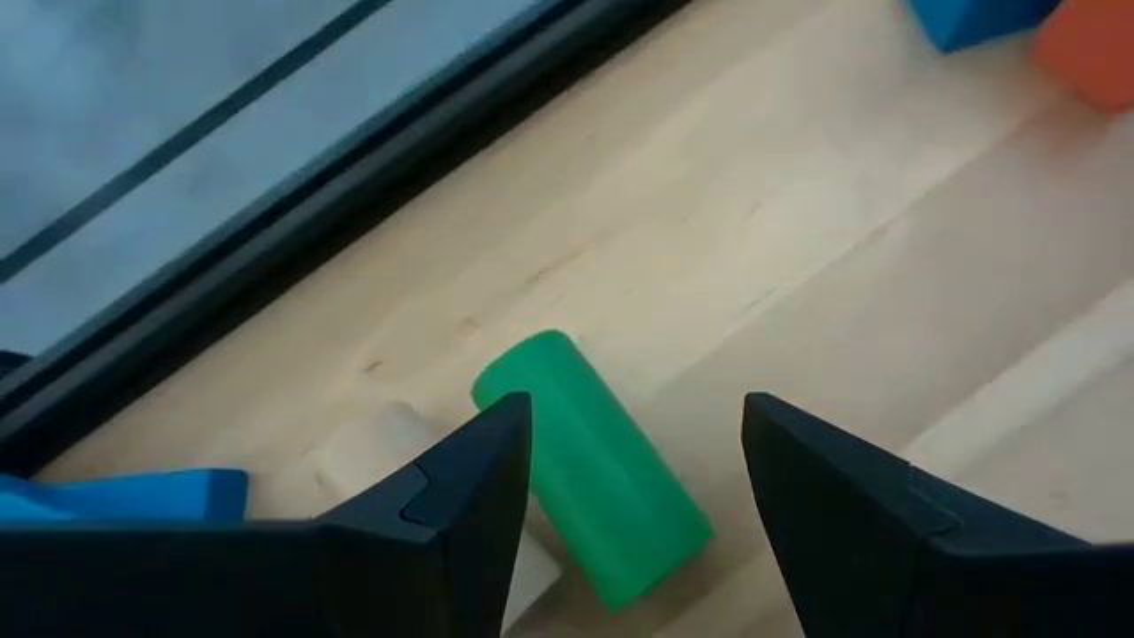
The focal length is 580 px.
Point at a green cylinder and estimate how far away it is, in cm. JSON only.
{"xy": [590, 468], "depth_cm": 12.6}
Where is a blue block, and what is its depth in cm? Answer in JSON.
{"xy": [133, 497], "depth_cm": 15.7}
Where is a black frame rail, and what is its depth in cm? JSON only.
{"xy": [337, 178], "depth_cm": 17.5}
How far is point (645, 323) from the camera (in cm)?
16.1
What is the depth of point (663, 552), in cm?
12.0
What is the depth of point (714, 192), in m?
0.169
